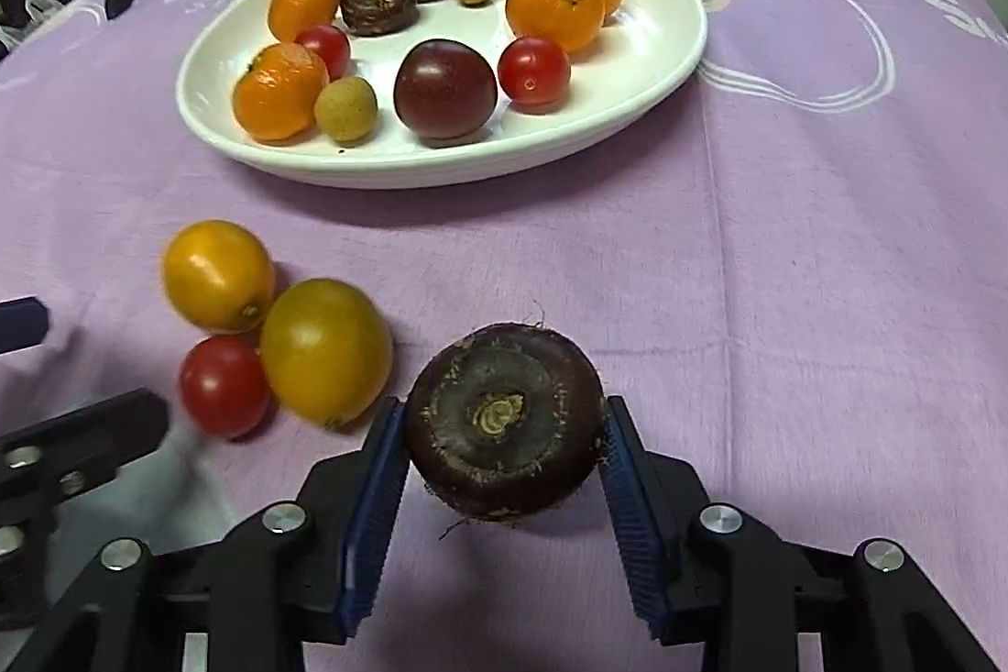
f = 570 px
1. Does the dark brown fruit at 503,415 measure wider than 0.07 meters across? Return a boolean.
False
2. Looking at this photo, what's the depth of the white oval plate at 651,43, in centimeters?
Around 24.6 centimeters.
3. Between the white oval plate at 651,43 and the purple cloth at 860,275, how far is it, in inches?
Around 5.7 inches.
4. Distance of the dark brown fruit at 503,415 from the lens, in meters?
Around 0.109 meters.
